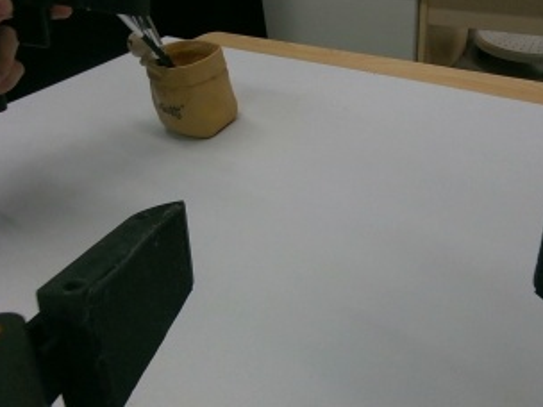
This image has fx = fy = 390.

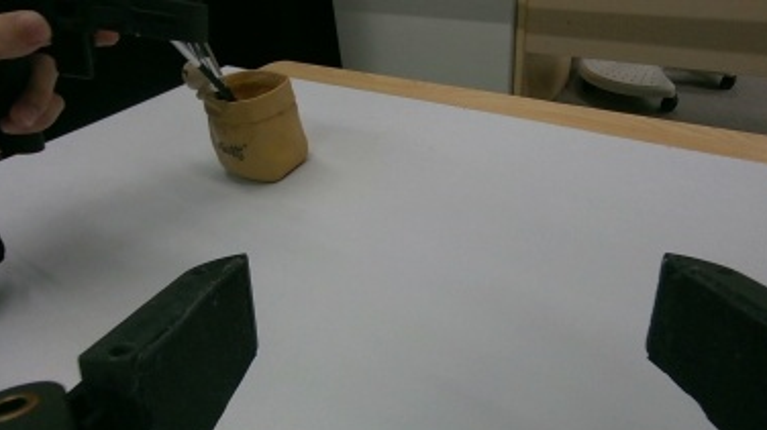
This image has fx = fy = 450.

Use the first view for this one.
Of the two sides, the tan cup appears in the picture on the left.
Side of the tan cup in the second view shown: left.
